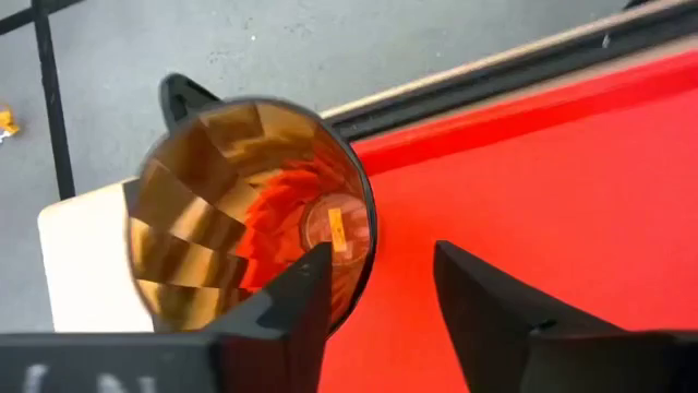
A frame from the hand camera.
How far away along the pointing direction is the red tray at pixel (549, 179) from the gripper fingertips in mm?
136 mm
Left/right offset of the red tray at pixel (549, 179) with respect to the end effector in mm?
right by 125 mm
